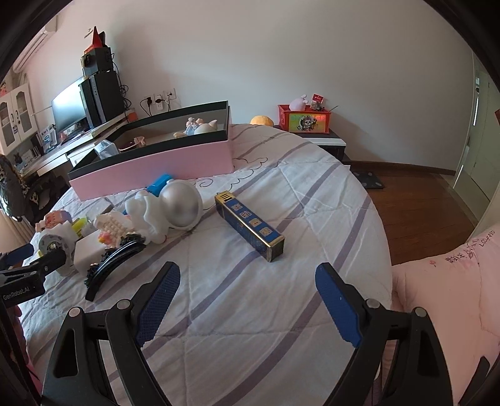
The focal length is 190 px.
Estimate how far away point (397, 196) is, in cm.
124.4
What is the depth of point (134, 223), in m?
0.143
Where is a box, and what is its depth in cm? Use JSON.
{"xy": [311, 121], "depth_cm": 110.6}
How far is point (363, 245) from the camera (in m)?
0.141
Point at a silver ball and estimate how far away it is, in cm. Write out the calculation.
Pixel: (179, 198)
Opposite edges: (179, 181), (179, 227)
Size in pixels = 227 - 181 = 46 px
Physical size ≈ 4.1 cm
Depth = focal length × physical size / size in pixels = 190 × 4.1 / 46 = 16.9 cm
